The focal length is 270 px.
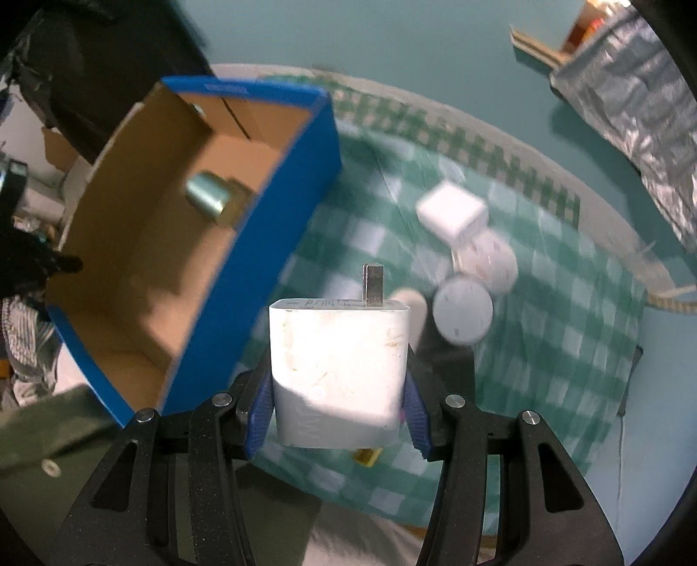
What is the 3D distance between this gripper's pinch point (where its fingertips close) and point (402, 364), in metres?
0.04

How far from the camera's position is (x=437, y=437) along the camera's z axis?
0.06m

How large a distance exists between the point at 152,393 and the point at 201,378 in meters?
0.09

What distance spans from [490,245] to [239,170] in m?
0.28

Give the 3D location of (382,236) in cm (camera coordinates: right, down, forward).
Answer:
(4.4, -4.4, 25.5)

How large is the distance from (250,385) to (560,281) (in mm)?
314

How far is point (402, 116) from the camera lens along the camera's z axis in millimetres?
624

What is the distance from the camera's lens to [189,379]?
0.16m

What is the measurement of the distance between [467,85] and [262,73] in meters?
0.69

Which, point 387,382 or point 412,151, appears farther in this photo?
point 412,151

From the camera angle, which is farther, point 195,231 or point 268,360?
point 195,231

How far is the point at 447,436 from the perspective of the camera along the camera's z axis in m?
0.06

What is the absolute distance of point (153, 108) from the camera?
21.0cm

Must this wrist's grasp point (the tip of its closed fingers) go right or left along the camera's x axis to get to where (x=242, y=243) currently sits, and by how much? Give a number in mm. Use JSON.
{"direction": "left", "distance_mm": 60}

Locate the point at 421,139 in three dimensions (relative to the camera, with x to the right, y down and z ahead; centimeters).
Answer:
(22.4, -37.7, 61.5)

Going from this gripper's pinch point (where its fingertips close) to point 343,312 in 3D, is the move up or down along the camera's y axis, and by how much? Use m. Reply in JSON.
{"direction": "up", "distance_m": 0.026}

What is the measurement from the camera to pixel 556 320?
21.8 cm

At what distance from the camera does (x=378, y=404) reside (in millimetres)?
96

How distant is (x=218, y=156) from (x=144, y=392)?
0.942ft

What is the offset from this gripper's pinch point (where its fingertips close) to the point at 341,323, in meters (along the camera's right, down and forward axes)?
(0.000, -0.022, -0.036)

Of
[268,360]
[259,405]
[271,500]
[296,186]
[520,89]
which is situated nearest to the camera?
[259,405]

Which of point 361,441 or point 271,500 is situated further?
point 271,500

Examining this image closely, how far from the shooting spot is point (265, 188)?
0.504ft

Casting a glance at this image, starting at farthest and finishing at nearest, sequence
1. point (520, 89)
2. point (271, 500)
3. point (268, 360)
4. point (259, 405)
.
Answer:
point (520, 89), point (271, 500), point (268, 360), point (259, 405)

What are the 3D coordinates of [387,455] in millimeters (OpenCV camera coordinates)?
(49, 170, 219)

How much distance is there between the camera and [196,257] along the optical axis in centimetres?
27.1

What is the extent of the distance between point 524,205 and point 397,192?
6.00 inches
